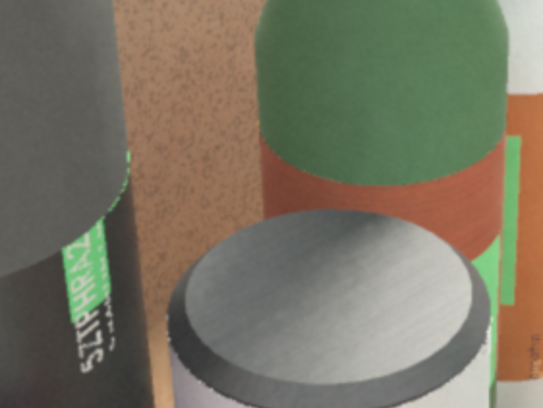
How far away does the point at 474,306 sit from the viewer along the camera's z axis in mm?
356

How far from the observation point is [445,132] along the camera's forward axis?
400 millimetres

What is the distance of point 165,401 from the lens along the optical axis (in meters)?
0.523

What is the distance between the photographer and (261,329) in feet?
1.156

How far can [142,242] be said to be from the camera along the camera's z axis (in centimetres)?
53.1

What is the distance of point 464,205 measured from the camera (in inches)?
16.32

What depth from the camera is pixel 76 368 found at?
1.132 feet
